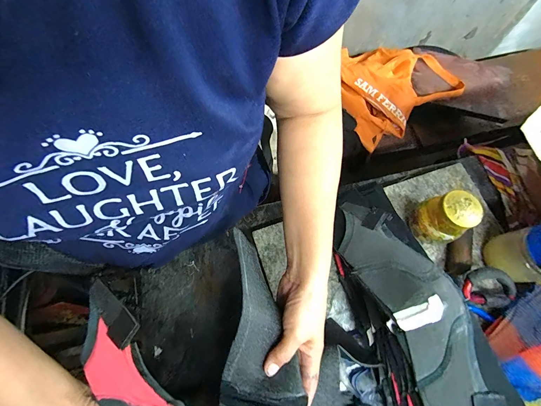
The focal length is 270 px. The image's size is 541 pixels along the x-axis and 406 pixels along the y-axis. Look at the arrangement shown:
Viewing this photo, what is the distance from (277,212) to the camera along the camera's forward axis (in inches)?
19.15

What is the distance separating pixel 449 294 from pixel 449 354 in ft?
0.21

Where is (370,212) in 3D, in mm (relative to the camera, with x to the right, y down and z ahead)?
(150, 14, 412)

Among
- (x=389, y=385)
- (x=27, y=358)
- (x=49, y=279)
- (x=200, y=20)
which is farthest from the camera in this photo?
(x=49, y=279)

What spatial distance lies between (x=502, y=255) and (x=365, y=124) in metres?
0.44

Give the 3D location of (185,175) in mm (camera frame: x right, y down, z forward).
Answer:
(-69, -22, 221)

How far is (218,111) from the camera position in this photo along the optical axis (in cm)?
19.3

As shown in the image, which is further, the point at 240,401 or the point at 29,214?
the point at 240,401

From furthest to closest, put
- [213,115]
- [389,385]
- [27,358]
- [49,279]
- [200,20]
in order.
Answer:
[49,279] > [389,385] > [27,358] > [213,115] > [200,20]

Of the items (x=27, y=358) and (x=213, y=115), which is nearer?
(x=213, y=115)

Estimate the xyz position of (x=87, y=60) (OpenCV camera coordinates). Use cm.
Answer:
(-9.1, -7.1, 13.7)

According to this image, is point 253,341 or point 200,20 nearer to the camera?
point 200,20

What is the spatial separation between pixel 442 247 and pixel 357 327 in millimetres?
203

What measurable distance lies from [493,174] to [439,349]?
381 millimetres

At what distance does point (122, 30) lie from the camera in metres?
0.13

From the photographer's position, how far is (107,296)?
249mm

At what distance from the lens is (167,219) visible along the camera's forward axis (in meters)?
0.28

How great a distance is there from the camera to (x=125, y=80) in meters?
0.15

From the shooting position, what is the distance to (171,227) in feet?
0.93

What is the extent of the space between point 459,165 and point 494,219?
10.9 cm

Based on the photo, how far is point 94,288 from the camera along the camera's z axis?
0.26m

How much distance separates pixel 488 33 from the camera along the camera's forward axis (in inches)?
33.96

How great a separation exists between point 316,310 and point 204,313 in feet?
0.67
